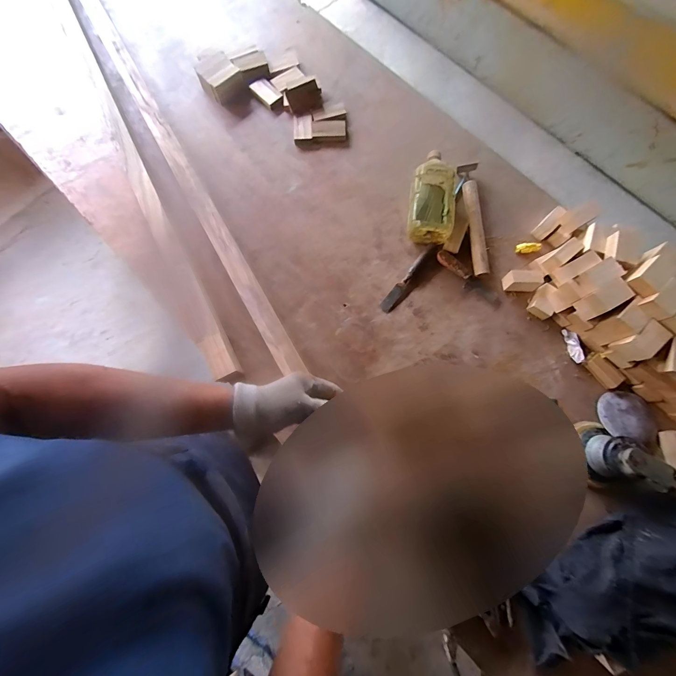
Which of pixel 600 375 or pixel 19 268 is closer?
pixel 600 375

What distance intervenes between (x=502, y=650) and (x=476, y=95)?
2.22 meters

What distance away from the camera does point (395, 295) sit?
66.8 cm

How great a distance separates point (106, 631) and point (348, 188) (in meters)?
0.77

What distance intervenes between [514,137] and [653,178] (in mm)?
627

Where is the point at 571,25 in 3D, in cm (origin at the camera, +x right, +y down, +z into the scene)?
(96.9, -129.4, 128.6)

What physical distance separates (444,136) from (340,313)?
487mm

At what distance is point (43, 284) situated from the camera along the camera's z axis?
1465mm

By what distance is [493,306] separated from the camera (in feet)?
2.19

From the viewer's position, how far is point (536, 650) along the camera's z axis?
1.687ft

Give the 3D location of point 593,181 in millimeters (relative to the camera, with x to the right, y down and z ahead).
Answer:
(1220, -749, 1483)

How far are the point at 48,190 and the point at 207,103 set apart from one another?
136.0cm

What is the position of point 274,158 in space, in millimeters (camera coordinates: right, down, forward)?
(-153, -435, 752)

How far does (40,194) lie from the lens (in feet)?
5.01

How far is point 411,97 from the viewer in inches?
30.52

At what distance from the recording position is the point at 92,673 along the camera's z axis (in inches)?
6.70

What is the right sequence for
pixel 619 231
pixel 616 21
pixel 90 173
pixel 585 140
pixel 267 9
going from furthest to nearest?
pixel 585 140 → pixel 616 21 → pixel 267 9 → pixel 90 173 → pixel 619 231

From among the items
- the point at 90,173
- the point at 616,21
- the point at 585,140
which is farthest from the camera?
the point at 585,140

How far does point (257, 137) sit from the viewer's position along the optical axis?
75.9 cm

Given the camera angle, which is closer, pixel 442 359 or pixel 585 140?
pixel 442 359

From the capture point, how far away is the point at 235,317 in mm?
656

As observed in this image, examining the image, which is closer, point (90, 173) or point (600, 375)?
point (600, 375)

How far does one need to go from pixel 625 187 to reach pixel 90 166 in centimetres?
210.5
